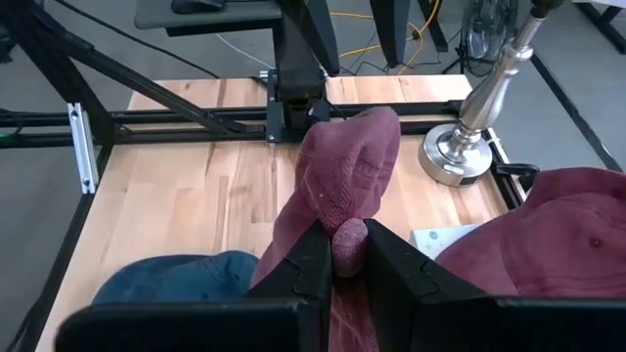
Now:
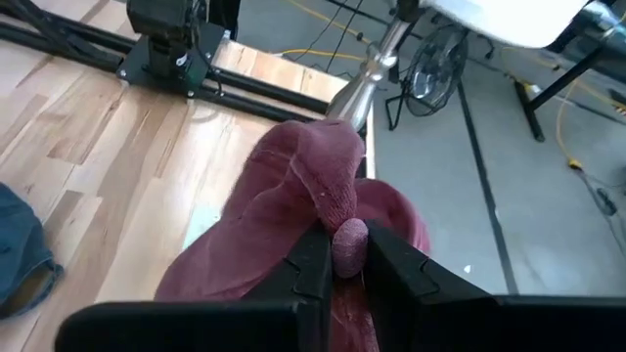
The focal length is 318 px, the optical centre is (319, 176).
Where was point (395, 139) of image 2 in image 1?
hidden
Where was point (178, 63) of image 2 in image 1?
[309, 113]
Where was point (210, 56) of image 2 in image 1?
[327, 97]
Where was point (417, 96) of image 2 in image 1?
[476, 57]
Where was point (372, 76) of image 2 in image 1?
[510, 72]
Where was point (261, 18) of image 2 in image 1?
hidden
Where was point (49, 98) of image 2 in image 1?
[229, 176]
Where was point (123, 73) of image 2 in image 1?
[271, 137]
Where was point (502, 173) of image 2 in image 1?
[595, 104]
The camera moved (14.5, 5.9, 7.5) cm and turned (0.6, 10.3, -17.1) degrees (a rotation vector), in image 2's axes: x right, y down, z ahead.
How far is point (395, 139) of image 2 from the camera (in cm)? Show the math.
Match in image 1: hidden, so can't triangulate
Estimated depth ≈ 201.0 cm
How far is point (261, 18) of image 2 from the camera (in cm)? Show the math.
Match in image 1: hidden, so can't triangulate
Estimated depth ≈ 221.0 cm
